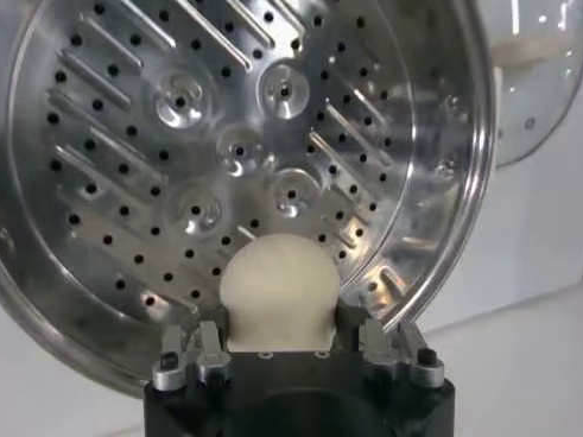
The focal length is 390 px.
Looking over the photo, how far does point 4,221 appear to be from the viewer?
0.213 m

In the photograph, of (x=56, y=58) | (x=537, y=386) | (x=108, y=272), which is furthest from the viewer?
(x=537, y=386)

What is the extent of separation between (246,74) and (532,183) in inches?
19.49

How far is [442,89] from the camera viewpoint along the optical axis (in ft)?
0.905

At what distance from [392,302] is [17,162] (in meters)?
0.262

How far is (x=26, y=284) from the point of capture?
0.198m

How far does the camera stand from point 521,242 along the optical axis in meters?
0.606

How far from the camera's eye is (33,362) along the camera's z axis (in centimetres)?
39.1

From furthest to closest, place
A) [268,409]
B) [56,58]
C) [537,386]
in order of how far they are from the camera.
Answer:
[537,386], [56,58], [268,409]

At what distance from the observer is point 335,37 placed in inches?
11.03

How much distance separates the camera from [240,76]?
0.264 metres

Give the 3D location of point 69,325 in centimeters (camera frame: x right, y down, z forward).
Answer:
(-12.5, 6.1, 21.1)

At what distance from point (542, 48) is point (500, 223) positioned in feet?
0.760

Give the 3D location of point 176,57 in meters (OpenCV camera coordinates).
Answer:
(-0.074, -0.102, 0.246)

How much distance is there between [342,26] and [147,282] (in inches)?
8.94

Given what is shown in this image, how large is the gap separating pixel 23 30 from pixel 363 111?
0.739ft

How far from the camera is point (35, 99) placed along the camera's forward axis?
223 millimetres

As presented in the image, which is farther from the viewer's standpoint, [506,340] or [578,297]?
[578,297]

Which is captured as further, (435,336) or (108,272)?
(435,336)

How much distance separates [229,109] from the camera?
0.872 ft

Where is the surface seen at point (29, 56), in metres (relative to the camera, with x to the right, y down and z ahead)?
(-0.151, -0.093, 0.215)

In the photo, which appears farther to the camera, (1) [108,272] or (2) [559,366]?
(2) [559,366]

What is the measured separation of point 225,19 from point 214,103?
0.174 feet
